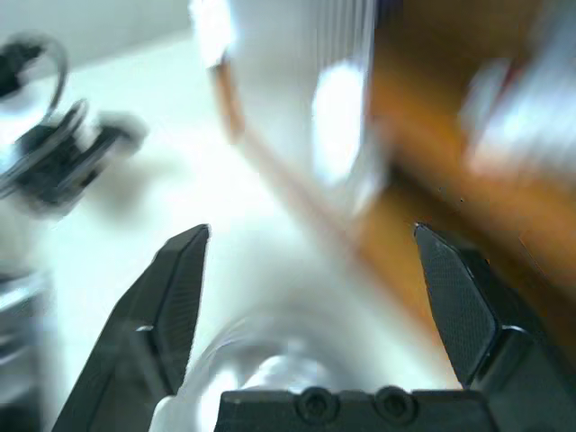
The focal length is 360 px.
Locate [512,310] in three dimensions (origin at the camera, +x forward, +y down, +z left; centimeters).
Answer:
(7.0, 1.9, -4.6)

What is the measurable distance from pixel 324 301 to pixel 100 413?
27.7cm

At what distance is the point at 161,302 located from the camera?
72 mm

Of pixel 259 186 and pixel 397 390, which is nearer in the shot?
pixel 397 390

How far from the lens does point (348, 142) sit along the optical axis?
0.786 ft

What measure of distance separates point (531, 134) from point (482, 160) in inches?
0.88

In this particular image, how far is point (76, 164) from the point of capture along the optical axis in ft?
0.99

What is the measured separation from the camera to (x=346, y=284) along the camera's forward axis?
328mm

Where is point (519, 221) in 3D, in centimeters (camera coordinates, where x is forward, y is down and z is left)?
(16.1, 0.3, -10.9)

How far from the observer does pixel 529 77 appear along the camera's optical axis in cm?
15.4

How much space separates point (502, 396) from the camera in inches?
2.77

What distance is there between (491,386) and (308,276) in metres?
0.27

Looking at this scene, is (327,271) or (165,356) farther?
(327,271)

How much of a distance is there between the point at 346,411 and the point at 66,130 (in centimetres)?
31.9

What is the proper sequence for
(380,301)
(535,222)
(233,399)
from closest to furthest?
1. (233,399)
2. (535,222)
3. (380,301)

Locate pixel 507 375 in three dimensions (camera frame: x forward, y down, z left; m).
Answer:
(0.069, 0.032, -0.045)

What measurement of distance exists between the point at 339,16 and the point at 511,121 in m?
0.10

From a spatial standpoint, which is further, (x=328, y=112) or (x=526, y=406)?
(x=328, y=112)

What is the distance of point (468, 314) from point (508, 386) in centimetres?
1.5

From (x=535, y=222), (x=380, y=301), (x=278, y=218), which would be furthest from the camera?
(x=278, y=218)

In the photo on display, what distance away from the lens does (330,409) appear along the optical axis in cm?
6.1

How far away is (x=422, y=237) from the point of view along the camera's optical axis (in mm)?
109

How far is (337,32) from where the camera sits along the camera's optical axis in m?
0.20
